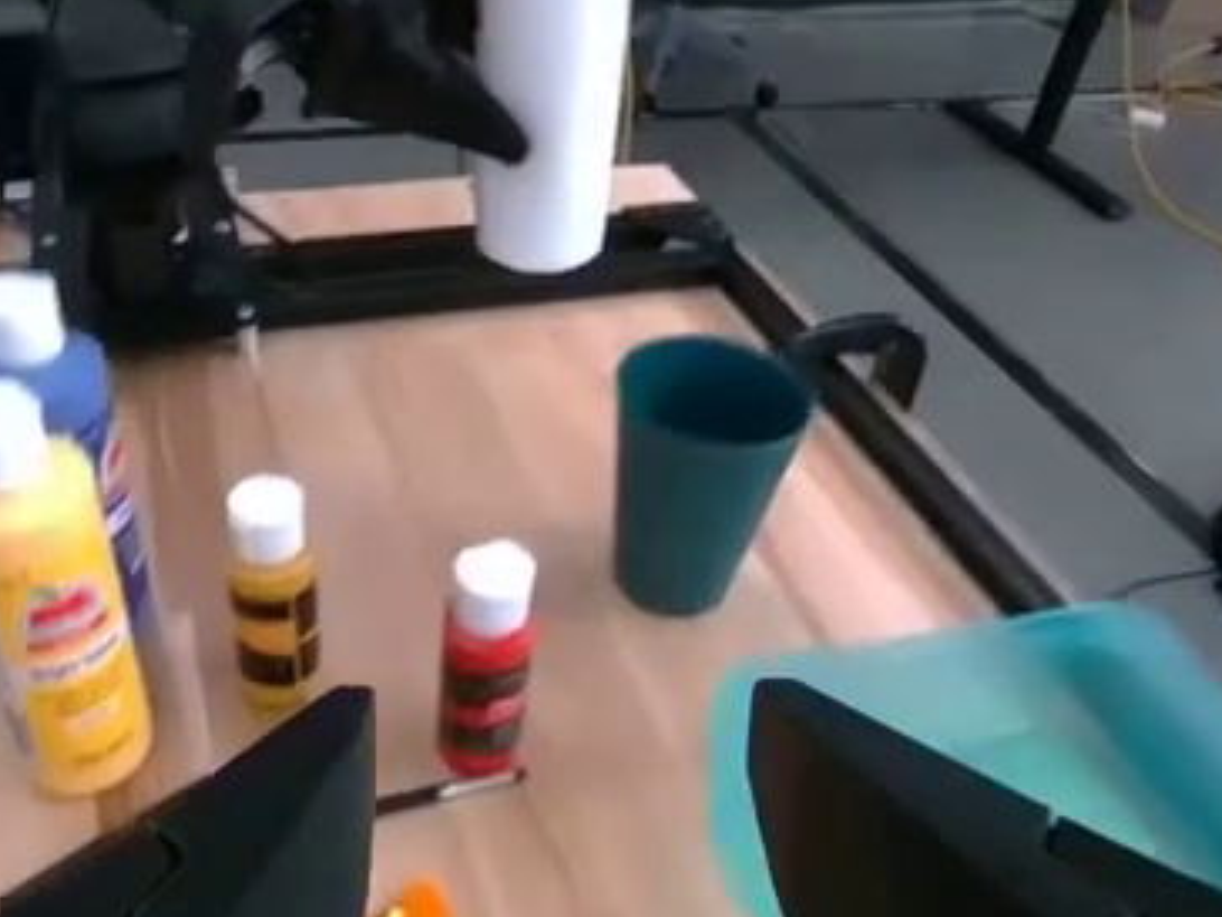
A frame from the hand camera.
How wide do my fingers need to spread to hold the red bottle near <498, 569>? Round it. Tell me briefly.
Approximately 1 inch.
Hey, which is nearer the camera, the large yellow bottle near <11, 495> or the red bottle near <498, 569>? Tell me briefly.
The large yellow bottle, I think.
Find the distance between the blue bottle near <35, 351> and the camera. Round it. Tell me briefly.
14 inches, roughly.
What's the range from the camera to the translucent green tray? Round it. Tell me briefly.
The translucent green tray sits about 18 inches away.
